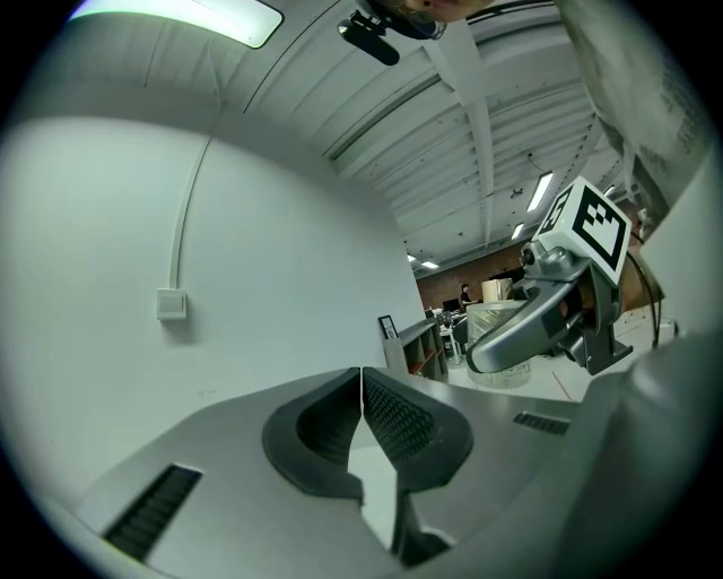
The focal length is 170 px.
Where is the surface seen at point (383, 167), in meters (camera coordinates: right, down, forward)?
(0.229, -1.245, 1.542)

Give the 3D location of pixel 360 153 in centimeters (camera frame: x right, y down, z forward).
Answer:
(-0.3, -108.3, 115.8)

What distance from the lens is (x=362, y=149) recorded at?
3.771ft

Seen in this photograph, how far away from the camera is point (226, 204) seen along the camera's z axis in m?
0.551

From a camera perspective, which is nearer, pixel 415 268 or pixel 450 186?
pixel 450 186

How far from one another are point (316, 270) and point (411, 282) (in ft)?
4.047

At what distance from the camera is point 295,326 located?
0.667 metres

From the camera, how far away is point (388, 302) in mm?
1296

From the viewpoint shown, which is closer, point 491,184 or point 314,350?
point 314,350

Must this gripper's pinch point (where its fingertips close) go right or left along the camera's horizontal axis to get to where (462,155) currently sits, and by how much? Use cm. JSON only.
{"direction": "right", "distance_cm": 112.6}

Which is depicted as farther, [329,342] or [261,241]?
[329,342]

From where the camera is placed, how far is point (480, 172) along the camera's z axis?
1.646 m

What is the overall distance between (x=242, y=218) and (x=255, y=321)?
429 millimetres

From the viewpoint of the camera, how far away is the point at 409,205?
2.279m

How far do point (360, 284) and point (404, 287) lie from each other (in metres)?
0.676

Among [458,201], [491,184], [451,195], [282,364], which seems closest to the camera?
[282,364]

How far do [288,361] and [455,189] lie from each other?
2.740m

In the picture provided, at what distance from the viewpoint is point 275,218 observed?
72.7 centimetres

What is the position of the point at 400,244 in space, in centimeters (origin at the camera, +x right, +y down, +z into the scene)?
(44.3, -49.4, 187.3)

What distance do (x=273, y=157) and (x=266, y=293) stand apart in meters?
0.836

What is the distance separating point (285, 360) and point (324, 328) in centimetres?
23.9

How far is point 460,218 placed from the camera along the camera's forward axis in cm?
291.0

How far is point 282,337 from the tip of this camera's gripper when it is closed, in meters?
0.605

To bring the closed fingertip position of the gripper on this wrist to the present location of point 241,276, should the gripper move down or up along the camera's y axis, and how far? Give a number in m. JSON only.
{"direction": "up", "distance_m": 0.097}

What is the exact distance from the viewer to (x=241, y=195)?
609 mm

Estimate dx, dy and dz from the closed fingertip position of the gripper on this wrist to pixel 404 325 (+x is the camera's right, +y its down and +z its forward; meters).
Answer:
(0.360, 0.257, 1.286)

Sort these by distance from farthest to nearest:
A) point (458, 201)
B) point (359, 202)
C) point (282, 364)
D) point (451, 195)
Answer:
point (458, 201) > point (451, 195) > point (359, 202) > point (282, 364)
